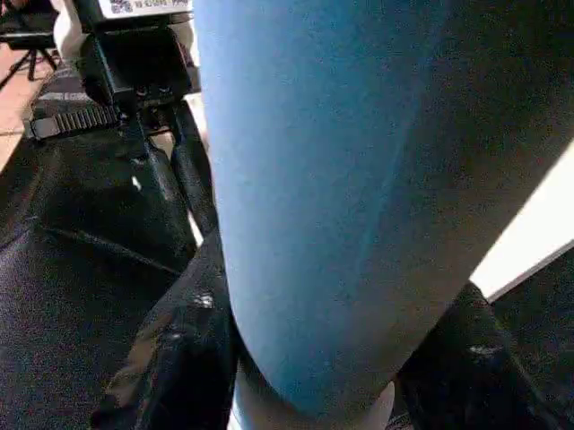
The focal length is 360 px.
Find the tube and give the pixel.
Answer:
(342,180)

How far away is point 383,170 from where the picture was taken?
0.137 ft

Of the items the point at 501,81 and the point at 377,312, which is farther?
the point at 377,312

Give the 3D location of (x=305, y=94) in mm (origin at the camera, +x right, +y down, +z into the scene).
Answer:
(2, -14, 39)

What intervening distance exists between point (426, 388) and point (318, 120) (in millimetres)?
59

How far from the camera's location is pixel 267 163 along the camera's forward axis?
0.05m

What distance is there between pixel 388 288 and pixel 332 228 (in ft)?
0.05

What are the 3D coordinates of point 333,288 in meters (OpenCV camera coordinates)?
(0.007, 0.011, 0.053)

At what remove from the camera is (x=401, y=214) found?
45 millimetres

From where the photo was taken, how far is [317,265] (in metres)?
0.05

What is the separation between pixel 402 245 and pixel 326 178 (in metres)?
0.01

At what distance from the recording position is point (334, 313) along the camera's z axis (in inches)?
2.23

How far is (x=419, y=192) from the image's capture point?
0.04 metres

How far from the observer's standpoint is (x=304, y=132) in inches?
1.63

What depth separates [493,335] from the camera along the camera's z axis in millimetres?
64
